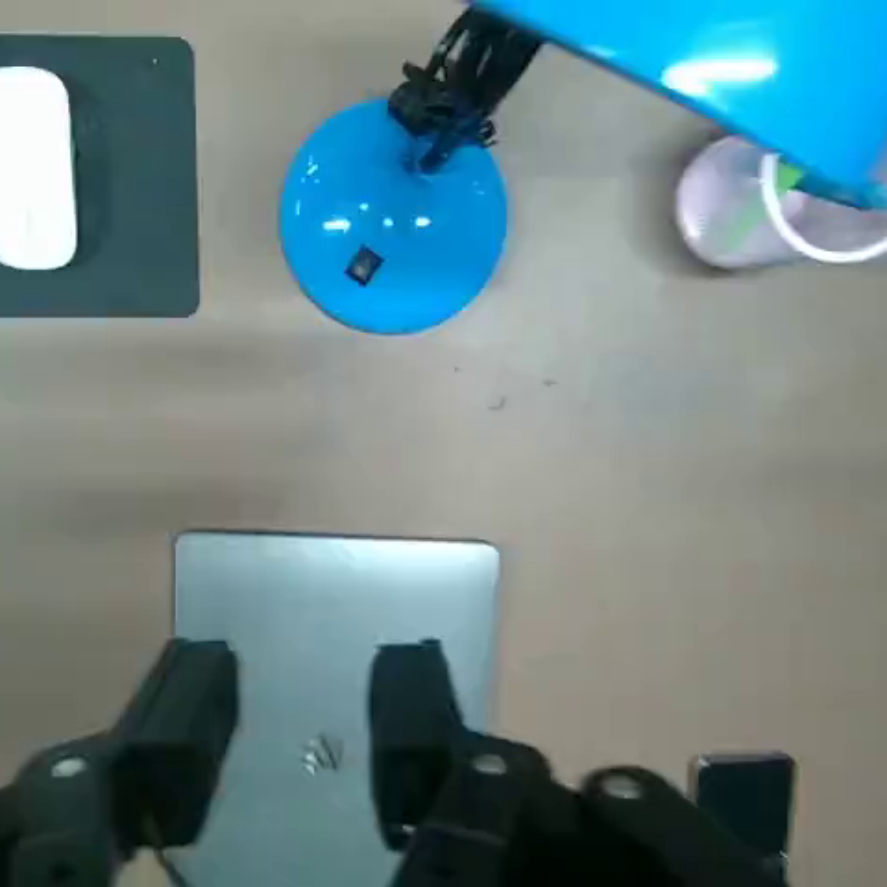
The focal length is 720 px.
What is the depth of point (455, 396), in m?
0.46
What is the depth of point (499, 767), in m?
0.10
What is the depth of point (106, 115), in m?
0.42
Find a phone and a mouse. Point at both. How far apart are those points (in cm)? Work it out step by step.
Phone: pixel (743, 789), depth ~ 51.4 cm
Mouse: pixel (17, 106), depth ~ 39.9 cm
Offset in the image plane ~ 64.6 cm
Depth offset = 51.4 - 39.9 = 11.5 cm
Distance = sqrt(offset in the image plane**2 + depth offset**2) = sqrt(64.6**2 + 11.5**2) = 65.6 cm
